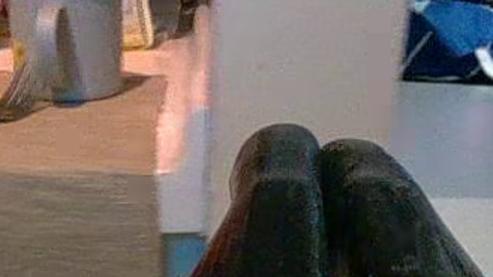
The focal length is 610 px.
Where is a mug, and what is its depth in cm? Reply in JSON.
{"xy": [66, 23], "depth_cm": 39.8}
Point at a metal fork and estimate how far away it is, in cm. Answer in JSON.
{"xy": [17, 102], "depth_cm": 39.6}
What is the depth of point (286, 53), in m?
0.291
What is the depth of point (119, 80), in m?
0.447
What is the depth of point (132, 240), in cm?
31.1
